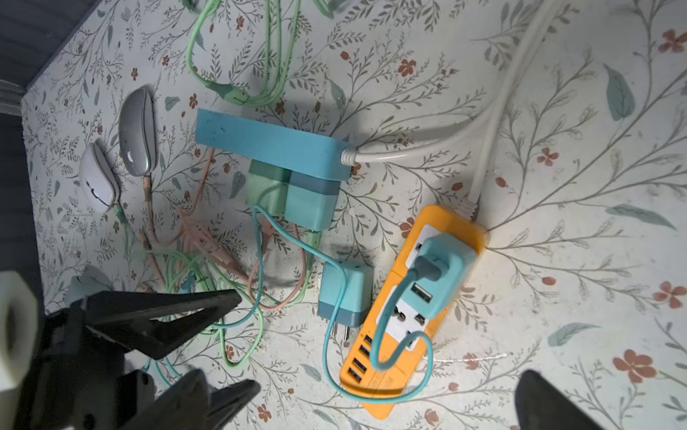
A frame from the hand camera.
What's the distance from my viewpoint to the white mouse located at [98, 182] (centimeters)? The depth is 47.4 cm.
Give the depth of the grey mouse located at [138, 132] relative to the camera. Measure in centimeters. Depth: 42.0 cm.
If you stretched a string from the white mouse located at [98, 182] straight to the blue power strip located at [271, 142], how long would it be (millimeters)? About 360 mm, straight-line.
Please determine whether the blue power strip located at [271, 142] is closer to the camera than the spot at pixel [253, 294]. Yes.
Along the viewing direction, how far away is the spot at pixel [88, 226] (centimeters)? Maybe 53.8 cm.
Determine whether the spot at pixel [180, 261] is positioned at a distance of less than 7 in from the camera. No.
